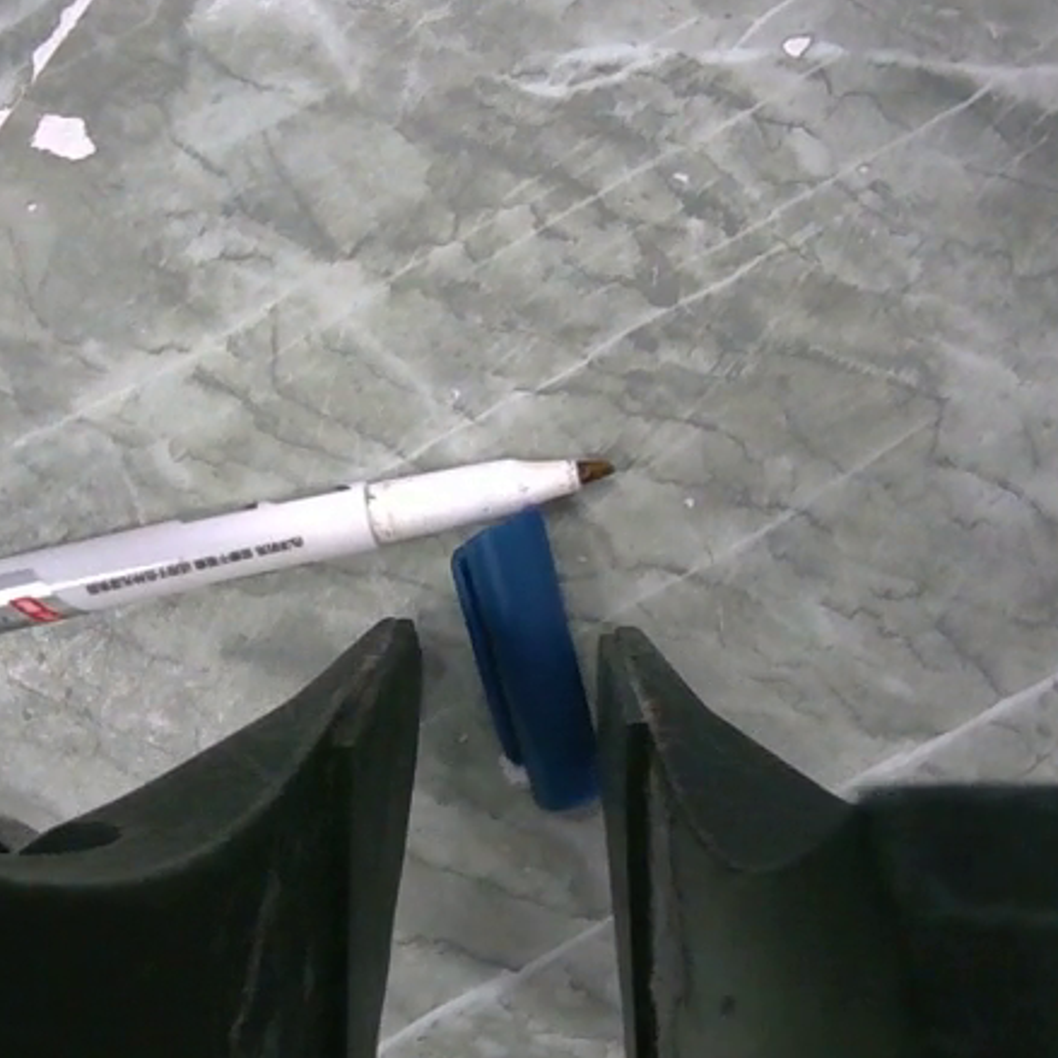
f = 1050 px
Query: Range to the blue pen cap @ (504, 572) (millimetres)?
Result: I'd say 146 millimetres.
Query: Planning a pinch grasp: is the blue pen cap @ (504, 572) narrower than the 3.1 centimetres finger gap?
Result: Yes.
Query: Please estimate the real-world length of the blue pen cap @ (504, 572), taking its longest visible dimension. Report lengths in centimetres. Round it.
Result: I make the blue pen cap @ (504, 572) about 4 centimetres.
